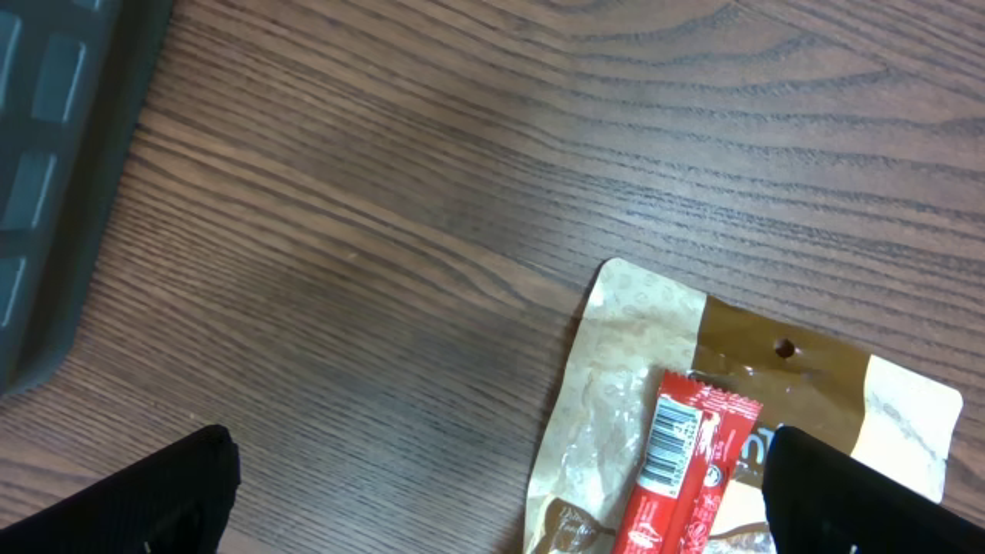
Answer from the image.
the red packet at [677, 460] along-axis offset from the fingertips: 0.057 m
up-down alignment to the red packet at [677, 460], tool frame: down 0.061 m
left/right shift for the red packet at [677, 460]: right 0.064 m
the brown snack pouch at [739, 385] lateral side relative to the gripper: right
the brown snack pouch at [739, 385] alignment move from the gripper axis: right 0.092 m, then down 0.045 m
